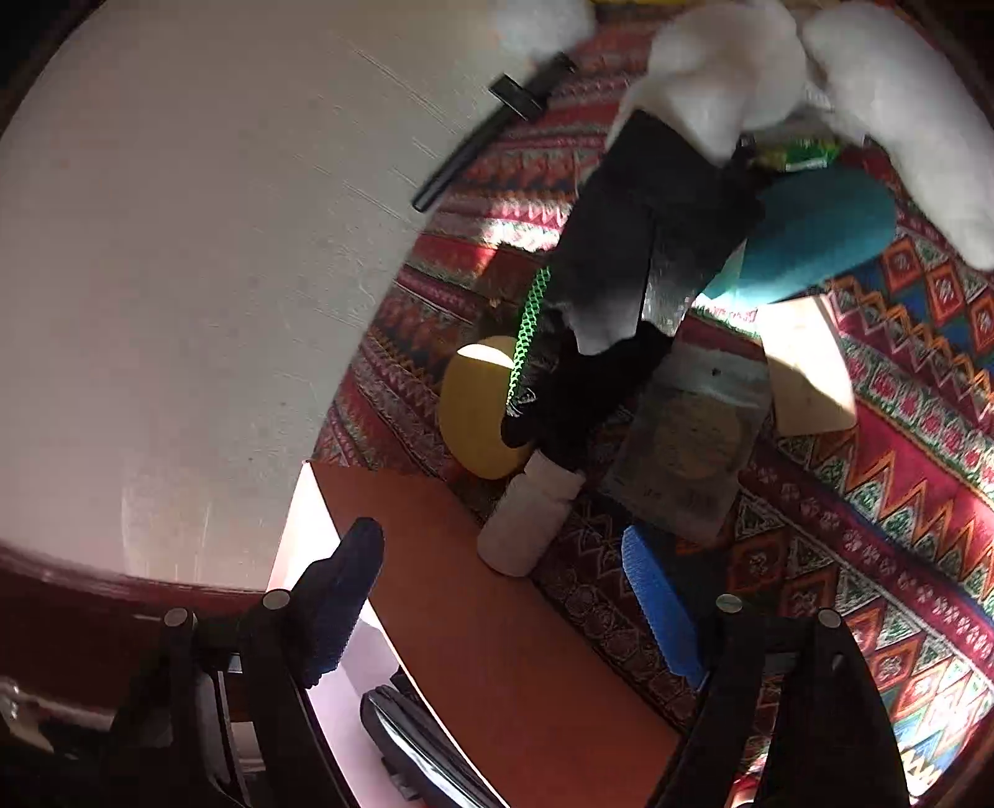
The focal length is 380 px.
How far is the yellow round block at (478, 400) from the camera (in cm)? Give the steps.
Real span ≈ 9.3 cm
Endpoints: (470, 345), (491, 479)
Span in pixels = sqrt((491 - 470)^2 + (479 - 345)^2) = 136 px
Depth = focal length * real span / span in pixels = 380 * 9.3 / 136 = 26.0 cm
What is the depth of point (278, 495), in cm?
63.0
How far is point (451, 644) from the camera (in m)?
0.159
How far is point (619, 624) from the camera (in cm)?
19.6
